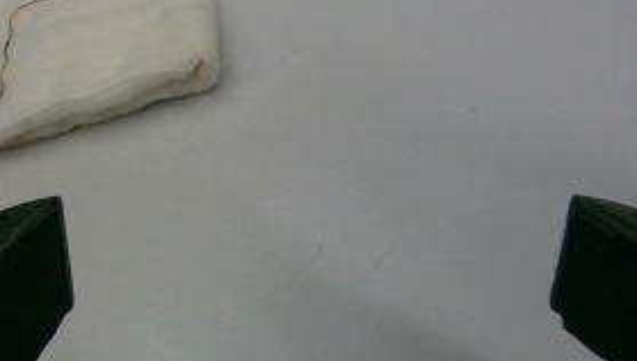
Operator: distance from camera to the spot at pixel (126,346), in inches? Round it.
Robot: 6
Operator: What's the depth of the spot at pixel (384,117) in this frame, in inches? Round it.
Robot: 8
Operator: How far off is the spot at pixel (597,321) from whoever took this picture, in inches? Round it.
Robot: 3
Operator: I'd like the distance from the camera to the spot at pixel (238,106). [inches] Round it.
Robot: 8
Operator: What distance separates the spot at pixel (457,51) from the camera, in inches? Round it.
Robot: 9
